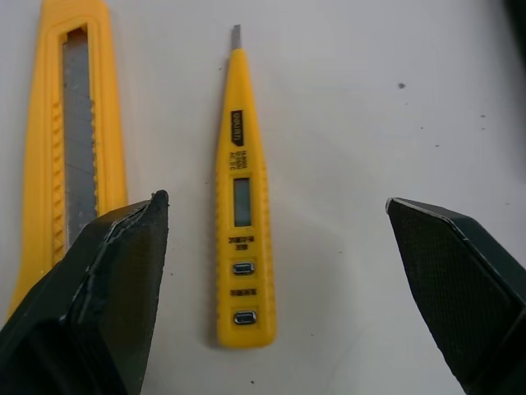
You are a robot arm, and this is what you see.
gripper aperture needed for the tester pen at 241,206 in cm? No need to be exact. Tell me briefly.
Answer:
About 2cm.
Measure the tester pen at 241,206 to the knife at 74,157, straight line. [cm] No need to be exact. Tell me briefly.
Answer:
It comes to 7cm.
Please tell me how long the tester pen at 241,206 is. [cm] No need to be exact. Tell me briefly.
Answer:
About 11cm, I think.
